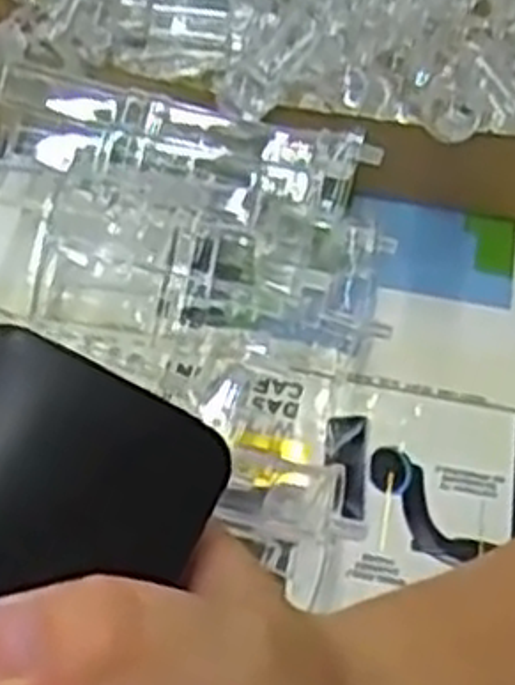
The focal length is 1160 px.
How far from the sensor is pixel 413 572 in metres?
0.41

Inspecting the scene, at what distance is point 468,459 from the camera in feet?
1.43

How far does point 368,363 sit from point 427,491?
0.195 feet

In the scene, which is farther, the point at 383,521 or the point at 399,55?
the point at 399,55

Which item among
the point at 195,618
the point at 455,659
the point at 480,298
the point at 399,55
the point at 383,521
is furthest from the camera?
the point at 399,55

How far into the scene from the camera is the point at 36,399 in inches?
8.16

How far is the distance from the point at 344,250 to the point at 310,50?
115 millimetres

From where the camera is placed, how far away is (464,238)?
0.51m

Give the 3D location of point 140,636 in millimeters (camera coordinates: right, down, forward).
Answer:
(-19, 49, 200)

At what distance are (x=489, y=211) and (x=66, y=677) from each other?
362mm

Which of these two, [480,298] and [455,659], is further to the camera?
[480,298]

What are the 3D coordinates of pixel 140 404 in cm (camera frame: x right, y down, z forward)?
(-2.1, 1.1, 21.5)

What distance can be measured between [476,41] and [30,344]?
394mm

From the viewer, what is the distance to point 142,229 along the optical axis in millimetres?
436

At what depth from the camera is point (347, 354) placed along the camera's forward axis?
462mm

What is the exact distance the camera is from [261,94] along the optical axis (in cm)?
50.3

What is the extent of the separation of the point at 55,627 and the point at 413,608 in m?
0.14

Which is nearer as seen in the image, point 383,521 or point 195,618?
point 195,618

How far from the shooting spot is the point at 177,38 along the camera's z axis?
1.633 feet

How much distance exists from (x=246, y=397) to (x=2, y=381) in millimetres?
241

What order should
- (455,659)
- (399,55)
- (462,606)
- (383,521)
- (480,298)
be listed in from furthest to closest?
(399,55)
(480,298)
(383,521)
(462,606)
(455,659)

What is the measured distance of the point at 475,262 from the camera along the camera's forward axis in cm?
50.2

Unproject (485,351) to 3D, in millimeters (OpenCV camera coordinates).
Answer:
(93, 4, 470)
